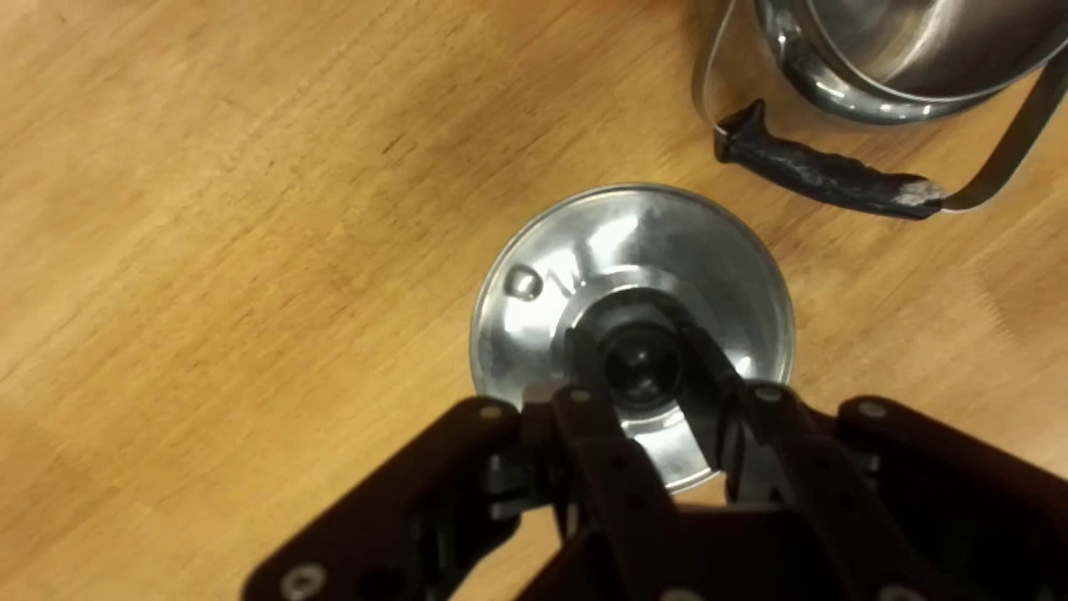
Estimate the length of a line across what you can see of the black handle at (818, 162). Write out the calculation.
True size ≈ 7.8 cm
Endpoints: (720, 122), (938, 212)
Size in pixels = sqrt((938 - 720)^2 + (212 - 122)^2) = 236 px
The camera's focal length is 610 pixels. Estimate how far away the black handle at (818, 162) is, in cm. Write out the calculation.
Depth = focal length * true size / size in pixels = 610 * 7.8 / 236 = 20.2 cm
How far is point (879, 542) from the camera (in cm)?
7.8
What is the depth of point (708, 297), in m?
0.177
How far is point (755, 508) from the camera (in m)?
0.097
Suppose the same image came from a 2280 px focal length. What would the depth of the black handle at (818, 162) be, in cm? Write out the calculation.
Depth = focal length * true size / size in pixels = 2280 * 7.8 / 236 = 75.4 cm
